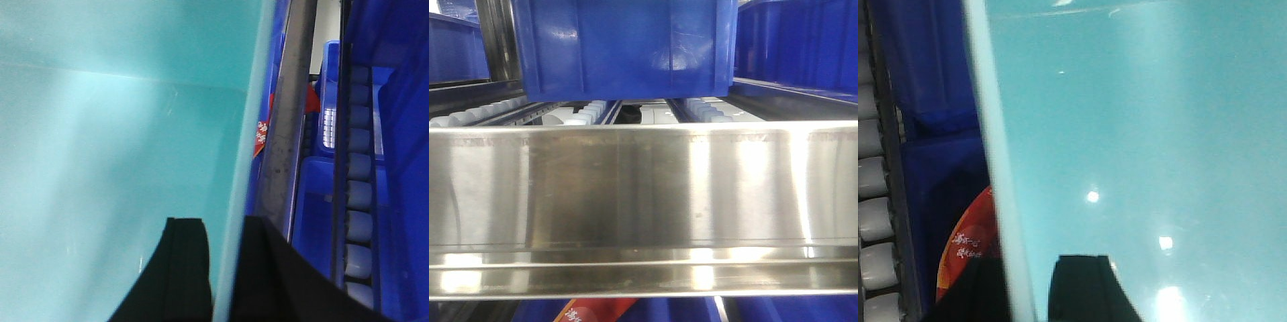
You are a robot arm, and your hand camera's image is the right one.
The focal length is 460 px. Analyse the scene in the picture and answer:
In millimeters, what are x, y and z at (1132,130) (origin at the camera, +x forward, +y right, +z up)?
(212, 27, 14)

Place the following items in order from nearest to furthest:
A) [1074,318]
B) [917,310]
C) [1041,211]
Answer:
[1074,318], [1041,211], [917,310]

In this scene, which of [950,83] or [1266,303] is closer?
[1266,303]

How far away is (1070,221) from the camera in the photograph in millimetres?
200

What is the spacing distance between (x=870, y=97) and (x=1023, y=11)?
10.42 inches

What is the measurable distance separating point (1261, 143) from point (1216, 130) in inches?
0.85

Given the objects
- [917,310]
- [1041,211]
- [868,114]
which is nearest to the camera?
[1041,211]

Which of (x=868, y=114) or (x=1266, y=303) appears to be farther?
(x=868, y=114)

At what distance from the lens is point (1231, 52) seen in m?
0.228

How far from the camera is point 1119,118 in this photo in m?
0.212

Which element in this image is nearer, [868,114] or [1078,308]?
[1078,308]

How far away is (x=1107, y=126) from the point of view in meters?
0.211

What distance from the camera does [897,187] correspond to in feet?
1.205

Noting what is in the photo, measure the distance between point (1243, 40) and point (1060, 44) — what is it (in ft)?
0.290

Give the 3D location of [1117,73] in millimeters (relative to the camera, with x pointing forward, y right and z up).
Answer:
(216, 21, 40)

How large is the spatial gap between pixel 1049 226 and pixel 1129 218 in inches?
1.36

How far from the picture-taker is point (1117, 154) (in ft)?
0.685

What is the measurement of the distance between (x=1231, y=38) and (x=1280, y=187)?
0.241 ft

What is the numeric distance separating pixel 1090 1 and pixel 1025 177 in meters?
0.086

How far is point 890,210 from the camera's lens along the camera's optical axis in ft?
1.170

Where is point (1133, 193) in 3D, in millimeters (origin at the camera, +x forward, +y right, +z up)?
(206, 27, -14)

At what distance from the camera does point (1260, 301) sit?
20.6 centimetres

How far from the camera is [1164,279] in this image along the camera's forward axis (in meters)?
0.200
